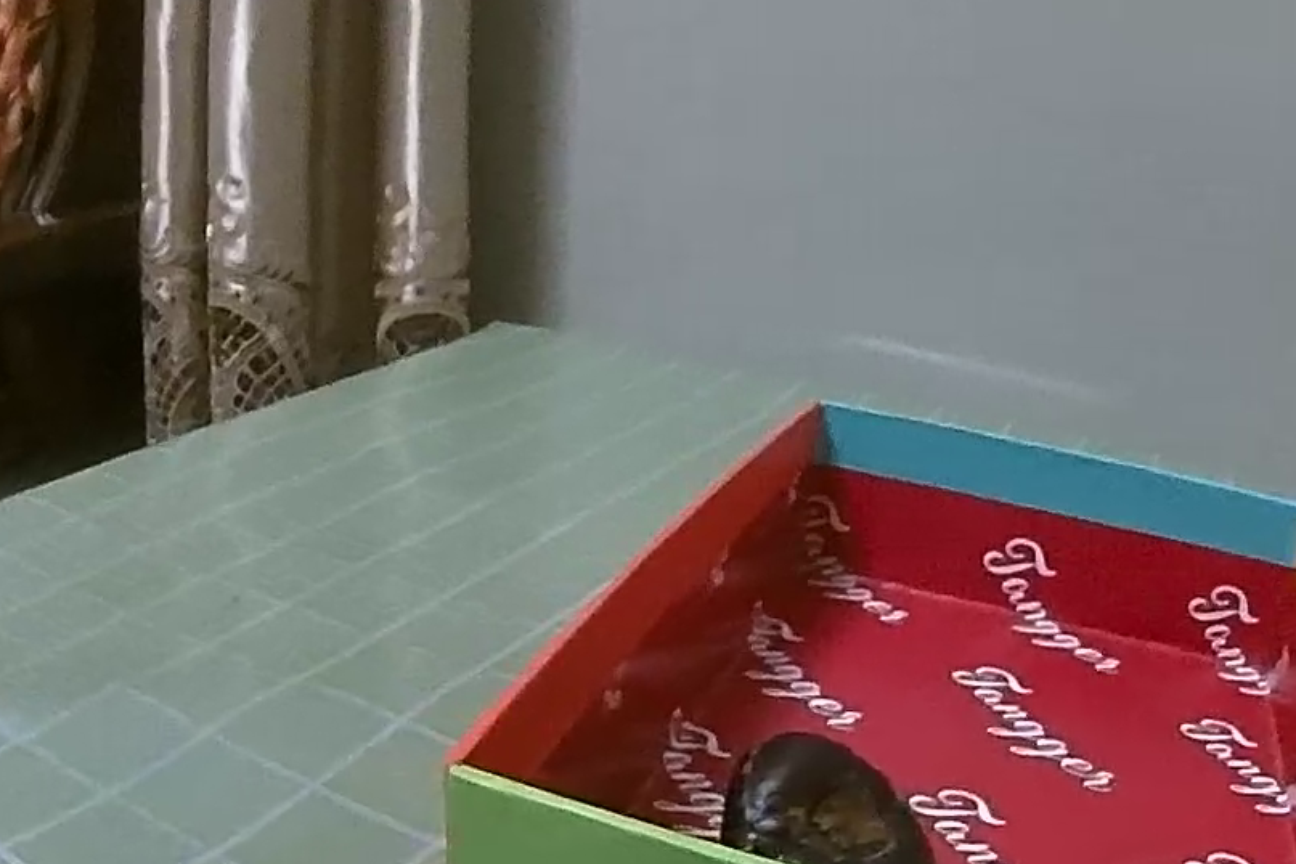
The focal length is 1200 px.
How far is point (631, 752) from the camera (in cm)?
26.4
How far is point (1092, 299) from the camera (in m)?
0.594
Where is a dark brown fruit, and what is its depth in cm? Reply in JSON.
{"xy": [805, 803], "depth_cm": 22.5}
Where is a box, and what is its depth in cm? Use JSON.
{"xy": [1118, 673], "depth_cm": 34.2}
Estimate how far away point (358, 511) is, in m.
0.425
